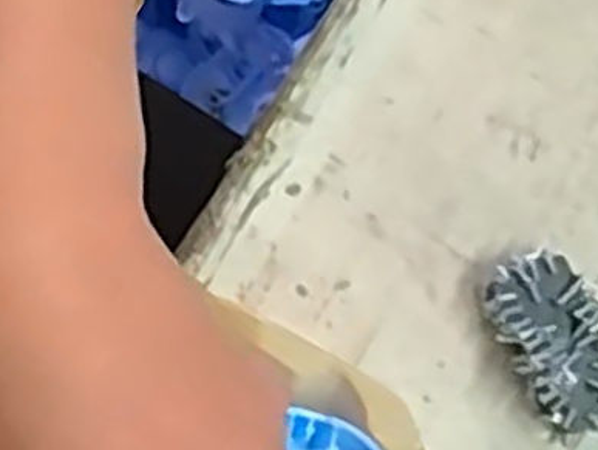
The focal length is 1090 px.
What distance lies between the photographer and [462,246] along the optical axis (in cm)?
35.8

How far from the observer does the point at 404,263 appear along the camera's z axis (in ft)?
1.169

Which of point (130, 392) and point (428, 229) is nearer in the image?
point (130, 392)

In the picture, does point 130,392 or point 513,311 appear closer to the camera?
point 130,392

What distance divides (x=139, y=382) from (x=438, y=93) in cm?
19.0

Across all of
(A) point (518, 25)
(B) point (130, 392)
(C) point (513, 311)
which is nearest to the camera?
(B) point (130, 392)

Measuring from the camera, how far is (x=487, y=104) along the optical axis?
37.0cm

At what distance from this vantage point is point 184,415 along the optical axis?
0.212m

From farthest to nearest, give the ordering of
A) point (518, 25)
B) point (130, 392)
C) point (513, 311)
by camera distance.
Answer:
1. point (518, 25)
2. point (513, 311)
3. point (130, 392)

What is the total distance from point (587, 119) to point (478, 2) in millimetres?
54

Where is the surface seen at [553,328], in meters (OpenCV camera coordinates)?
(0.077, 0.031, 0.341)

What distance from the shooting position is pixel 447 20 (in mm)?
373

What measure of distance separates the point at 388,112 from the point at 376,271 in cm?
5.4

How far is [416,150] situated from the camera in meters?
0.364

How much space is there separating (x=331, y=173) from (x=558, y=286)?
0.079 meters

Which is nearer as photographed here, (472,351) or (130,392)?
(130,392)

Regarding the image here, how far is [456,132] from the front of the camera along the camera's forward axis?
36.7 centimetres

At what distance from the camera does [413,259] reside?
1.171 ft

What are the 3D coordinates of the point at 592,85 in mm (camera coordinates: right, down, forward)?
(98, -47, 375)

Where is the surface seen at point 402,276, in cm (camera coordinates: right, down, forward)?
(3.3, 1.6, 35.6)

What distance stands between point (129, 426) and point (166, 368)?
0.56 inches

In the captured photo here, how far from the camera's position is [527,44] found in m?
0.375

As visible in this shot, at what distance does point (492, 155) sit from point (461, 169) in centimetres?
1.2
